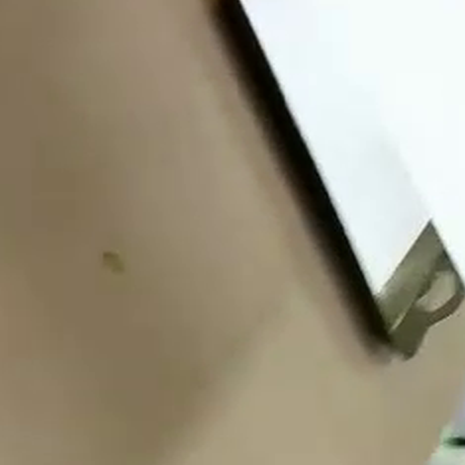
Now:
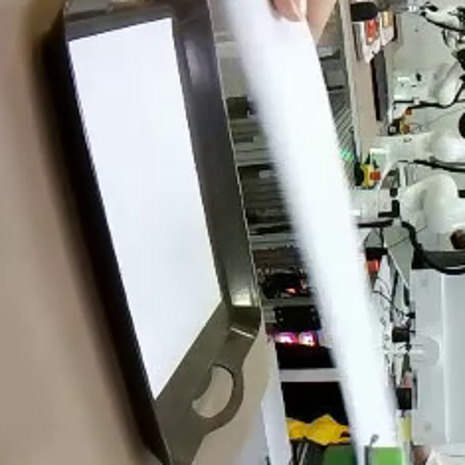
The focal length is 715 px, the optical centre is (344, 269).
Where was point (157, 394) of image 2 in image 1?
[378, 291]
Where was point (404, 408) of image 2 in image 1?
out of view
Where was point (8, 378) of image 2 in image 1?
[235, 264]
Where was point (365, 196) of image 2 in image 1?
out of view
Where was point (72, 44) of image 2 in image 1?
out of view
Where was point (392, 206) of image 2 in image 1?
out of view
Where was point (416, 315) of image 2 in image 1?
out of view
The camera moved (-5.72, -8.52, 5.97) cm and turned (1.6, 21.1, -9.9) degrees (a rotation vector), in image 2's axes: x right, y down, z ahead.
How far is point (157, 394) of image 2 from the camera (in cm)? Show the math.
Same point in image 1: (378, 291)
Lens distortion: too large to triangulate
Depth by eye ≈ 58.5 cm
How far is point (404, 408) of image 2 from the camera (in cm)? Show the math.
Same point in image 1: out of view, so can't triangulate
Depth by eye ≈ 255.4 cm
